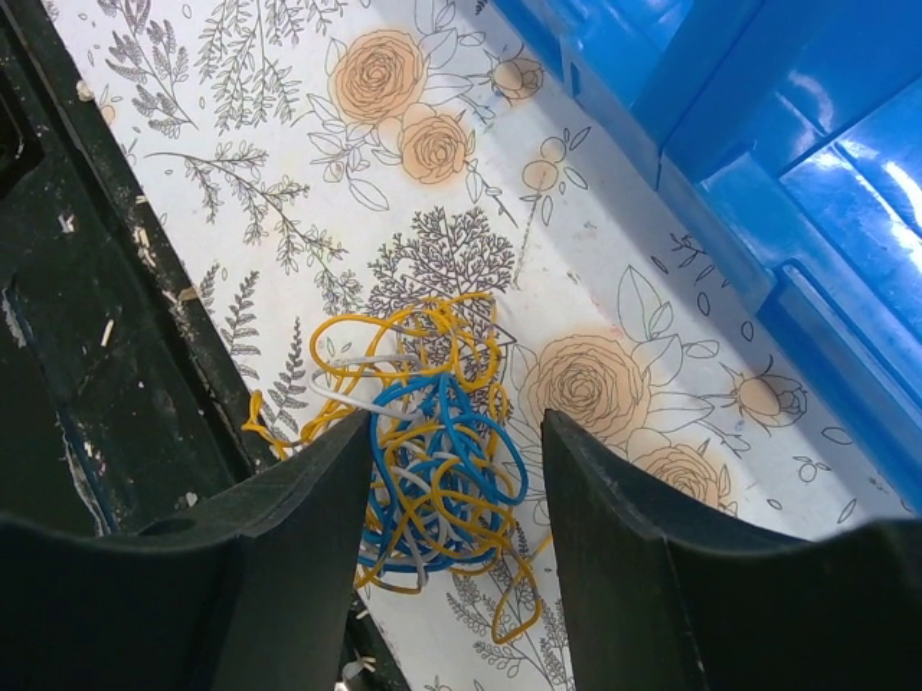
From the tips of the fingers, how far forward along the approach axis is the blue tray at 817,137?
(a) 3.2in (b) 1.7in (c) 5.7in
Answer: a
Before grasping the blue tray at 817,137, should you move the gripper right?
(a) No (b) Yes
Answer: b
